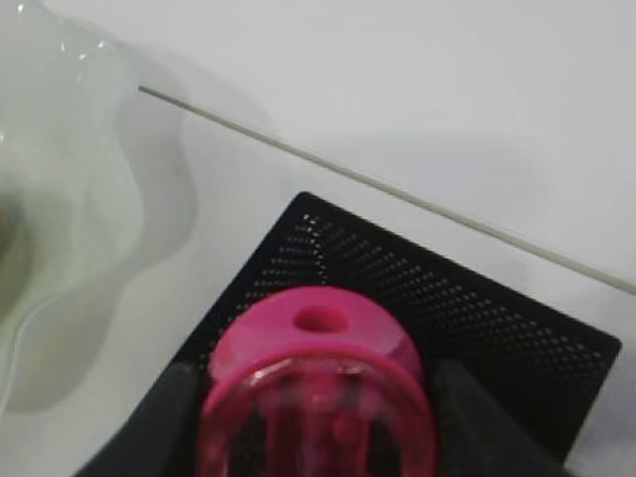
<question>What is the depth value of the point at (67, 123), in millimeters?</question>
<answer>291 mm</answer>
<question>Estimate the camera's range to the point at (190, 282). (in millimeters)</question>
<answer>275 mm</answer>
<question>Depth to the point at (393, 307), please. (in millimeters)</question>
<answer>147 mm</answer>
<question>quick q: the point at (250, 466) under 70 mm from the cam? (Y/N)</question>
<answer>N</answer>
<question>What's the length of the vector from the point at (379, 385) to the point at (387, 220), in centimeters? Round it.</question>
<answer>18 cm</answer>
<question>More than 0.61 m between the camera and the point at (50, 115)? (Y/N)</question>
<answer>N</answer>
